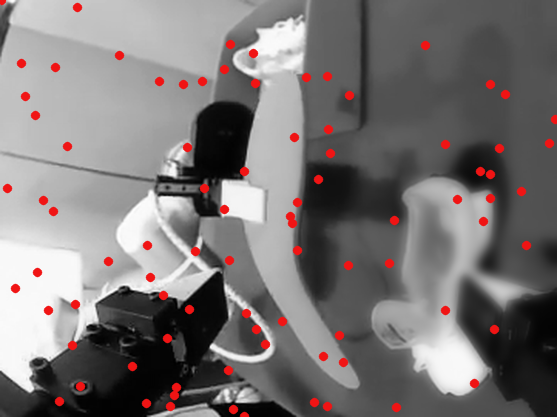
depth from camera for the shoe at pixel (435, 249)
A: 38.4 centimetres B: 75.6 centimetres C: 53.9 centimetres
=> A: 38.4 centimetres
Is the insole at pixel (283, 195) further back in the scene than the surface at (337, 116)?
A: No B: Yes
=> A: No
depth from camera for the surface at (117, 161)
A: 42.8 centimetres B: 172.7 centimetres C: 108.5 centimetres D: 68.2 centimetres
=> B: 172.7 centimetres
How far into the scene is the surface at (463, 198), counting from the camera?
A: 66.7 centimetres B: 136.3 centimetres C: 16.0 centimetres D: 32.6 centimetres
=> D: 32.6 centimetres
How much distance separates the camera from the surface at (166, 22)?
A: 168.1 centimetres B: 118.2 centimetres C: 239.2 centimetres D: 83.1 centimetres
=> A: 168.1 centimetres
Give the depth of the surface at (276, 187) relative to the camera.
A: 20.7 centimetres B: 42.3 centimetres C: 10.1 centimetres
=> A: 20.7 centimetres
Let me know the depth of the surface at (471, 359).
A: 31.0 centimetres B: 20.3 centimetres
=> A: 31.0 centimetres
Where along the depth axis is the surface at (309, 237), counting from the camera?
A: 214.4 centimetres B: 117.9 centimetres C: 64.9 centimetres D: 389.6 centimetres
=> C: 64.9 centimetres
